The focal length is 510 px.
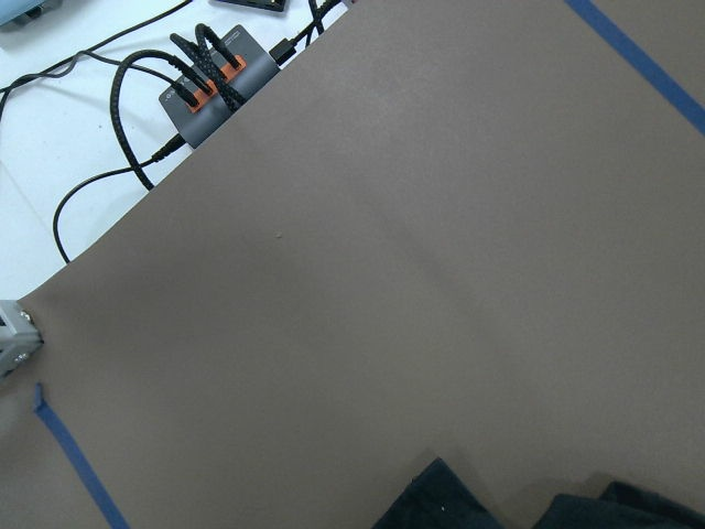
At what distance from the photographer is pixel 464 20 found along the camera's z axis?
11.78 inches

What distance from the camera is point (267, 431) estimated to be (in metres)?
0.29

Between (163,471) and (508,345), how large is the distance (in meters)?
0.21

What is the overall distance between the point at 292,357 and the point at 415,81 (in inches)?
6.98

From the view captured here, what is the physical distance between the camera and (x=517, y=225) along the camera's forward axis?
11.07 inches

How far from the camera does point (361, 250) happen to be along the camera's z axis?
0.29 metres

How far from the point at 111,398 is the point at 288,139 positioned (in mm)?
190

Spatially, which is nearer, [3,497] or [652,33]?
[652,33]

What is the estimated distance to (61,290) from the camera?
1.053 feet

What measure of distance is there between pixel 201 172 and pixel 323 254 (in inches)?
3.70

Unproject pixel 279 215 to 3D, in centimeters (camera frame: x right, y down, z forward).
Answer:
(-4.5, -2.8, 30.6)

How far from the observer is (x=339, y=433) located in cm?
28.2

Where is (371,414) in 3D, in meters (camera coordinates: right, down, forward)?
(0.010, 0.083, 0.280)

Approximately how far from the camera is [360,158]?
0.30m

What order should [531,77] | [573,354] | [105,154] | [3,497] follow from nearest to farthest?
[573,354] < [531,77] < [3,497] < [105,154]

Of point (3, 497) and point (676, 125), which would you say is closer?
point (676, 125)

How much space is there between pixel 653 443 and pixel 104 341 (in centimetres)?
31.3

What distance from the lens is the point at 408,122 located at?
0.30 m

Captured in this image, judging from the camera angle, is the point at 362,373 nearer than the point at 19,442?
Yes

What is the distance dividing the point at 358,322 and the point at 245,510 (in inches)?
4.84

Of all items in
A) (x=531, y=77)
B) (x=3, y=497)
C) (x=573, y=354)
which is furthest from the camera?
(x=3, y=497)

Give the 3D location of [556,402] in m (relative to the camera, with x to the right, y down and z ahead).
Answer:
(0.105, 0.073, 0.264)

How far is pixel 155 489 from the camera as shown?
0.970 ft
